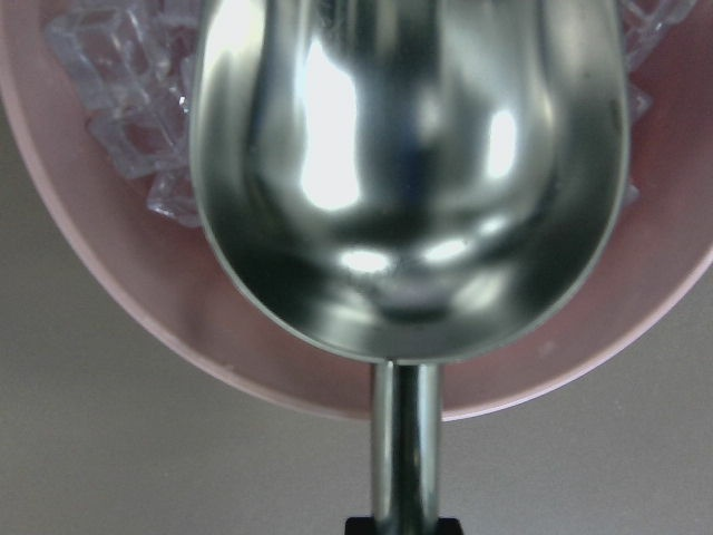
Give me the depth of the scoop near (408, 166). (Unit: inches)
4.4 inches

Which is closer: the surface at (125, 385), the surface at (500, 376)?
the surface at (500, 376)

Which is closest to the camera between the surface at (631, 197) and the surface at (160, 401)?
the surface at (631, 197)

Next, the distance between the surface at (500, 376) and the scoop near (408, 166). (Unit: inches)
3.5 inches

Distance between the surface at (125, 385) and the surface at (396, 79) please
(Unit: inches)
7.2 inches

Find the distance between the surface at (203, 302) and the surface at (631, 197). (Unit: inches)
5.8 inches

What's the spatial distance between the surface at (44, 69) and the surface at (160, 401)? (Unit: inches)
5.7 inches

